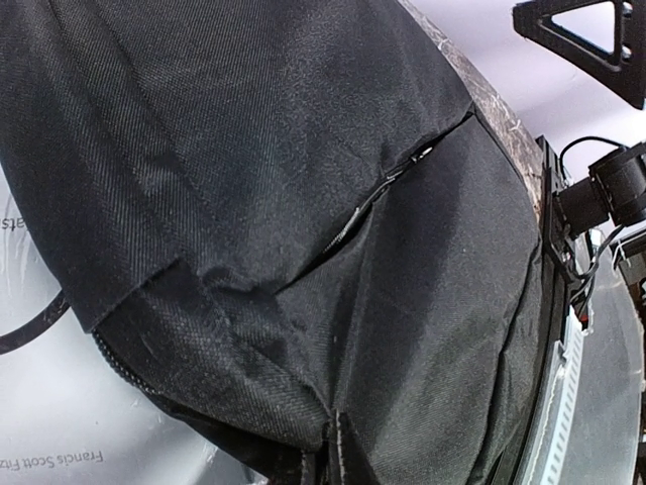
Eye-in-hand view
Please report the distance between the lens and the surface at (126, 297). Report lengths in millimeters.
approximately 63 millimeters
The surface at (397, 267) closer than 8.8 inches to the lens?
yes
